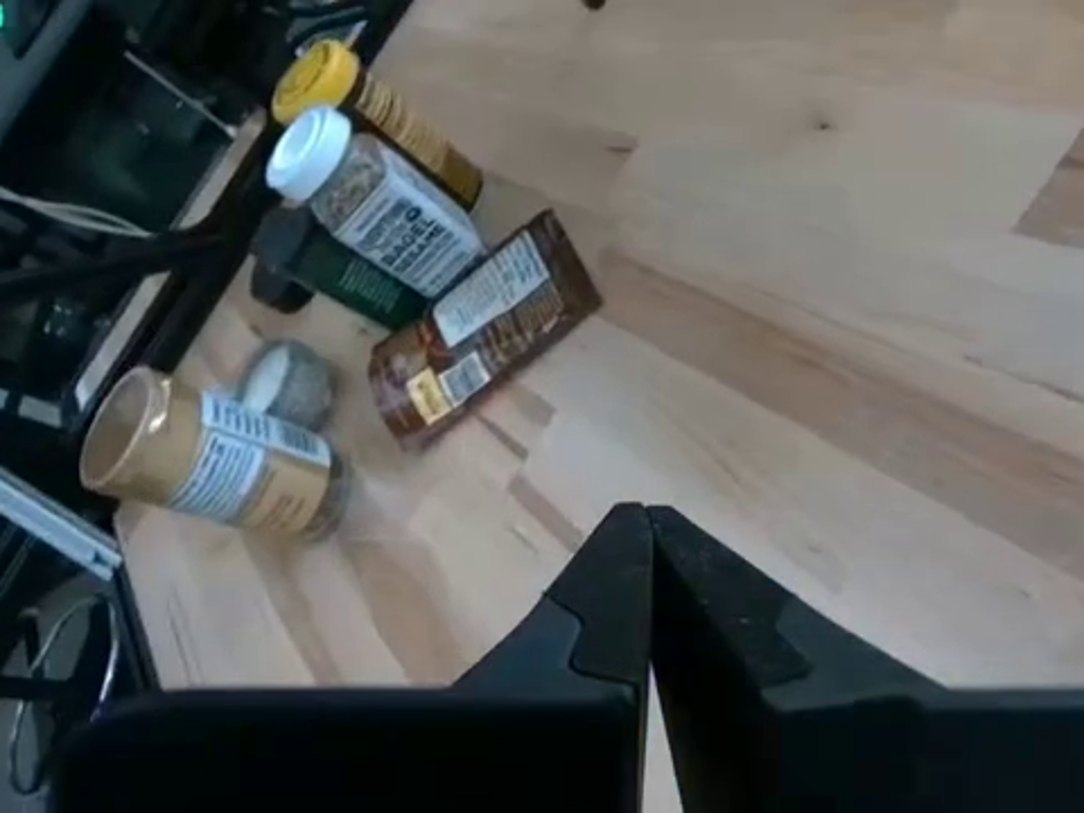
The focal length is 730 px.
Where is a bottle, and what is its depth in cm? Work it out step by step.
Pixel: (326, 77)
Endpoints: (288, 72), (456, 150)
Apparent size = √((456 - 288)² + (150 - 72)²) = 185 px
Actual size ≈ 9.2 cm
Depth = focal length · actual size / apparent size = 730 · 9.2 / 185 = 36.3 cm
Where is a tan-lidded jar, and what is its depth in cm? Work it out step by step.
Pixel: (186, 452)
Endpoints: (200, 515), (237, 404)
Apparent size = √((237 - 200)² + (515 - 404)²) = 117 px
Actual size ≈ 5.4 cm
Depth = focal length · actual size / apparent size = 730 · 5.4 / 117 = 33.7 cm
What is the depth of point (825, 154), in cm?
28.6
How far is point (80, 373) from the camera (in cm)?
69.0
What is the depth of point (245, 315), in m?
0.56
